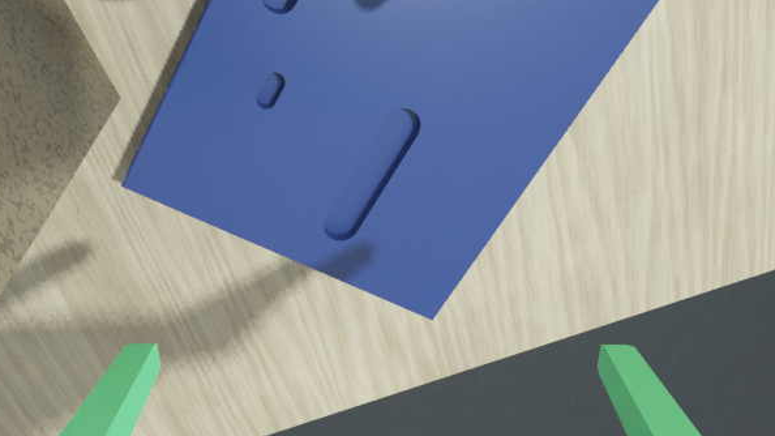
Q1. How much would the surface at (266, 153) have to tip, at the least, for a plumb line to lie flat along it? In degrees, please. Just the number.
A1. 90

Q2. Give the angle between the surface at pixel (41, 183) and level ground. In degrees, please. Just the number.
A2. 90

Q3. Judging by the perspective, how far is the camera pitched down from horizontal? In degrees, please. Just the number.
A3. 62

